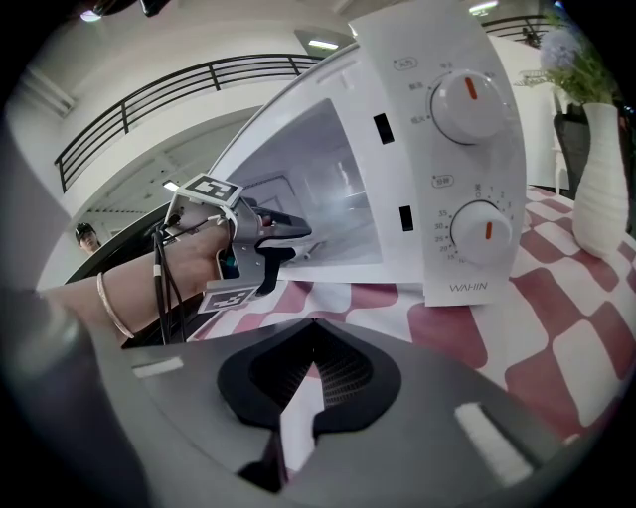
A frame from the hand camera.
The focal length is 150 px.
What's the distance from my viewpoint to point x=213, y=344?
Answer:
2.4 in.
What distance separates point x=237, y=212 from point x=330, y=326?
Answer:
5.4 in.
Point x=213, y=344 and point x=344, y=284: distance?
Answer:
7.7 in.
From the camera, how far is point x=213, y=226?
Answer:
5.5 in.
